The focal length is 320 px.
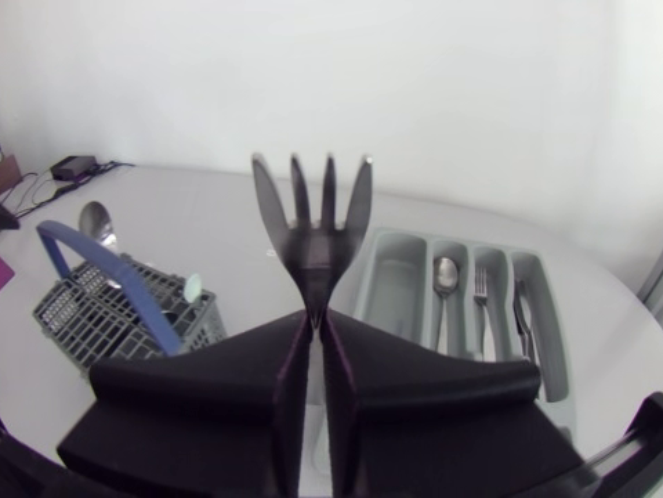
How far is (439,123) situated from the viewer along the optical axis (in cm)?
58.2

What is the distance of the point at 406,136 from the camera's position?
62.1 cm

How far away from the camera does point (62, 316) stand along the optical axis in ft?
0.822

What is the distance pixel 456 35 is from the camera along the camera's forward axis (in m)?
0.459

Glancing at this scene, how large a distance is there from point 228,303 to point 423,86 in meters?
0.534

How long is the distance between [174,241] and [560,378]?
0.670 metres

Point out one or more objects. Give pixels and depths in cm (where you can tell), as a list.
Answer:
- spoon [98, 220]: 24.0 cm
- metal fork [319, 252]

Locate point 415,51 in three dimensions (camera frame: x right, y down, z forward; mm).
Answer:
(166, -378, 507)

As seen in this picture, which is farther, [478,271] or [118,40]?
[118,40]

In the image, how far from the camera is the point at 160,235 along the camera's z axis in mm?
578

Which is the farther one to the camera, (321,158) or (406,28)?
(321,158)

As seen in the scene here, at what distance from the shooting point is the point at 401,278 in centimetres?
48.0

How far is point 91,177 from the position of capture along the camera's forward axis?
0.849 m

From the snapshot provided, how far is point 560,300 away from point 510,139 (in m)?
0.338

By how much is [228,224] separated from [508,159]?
0.604m

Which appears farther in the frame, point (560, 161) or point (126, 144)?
point (126, 144)

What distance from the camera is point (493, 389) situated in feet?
0.132

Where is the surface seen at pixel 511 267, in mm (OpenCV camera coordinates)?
(269, 31, 415)
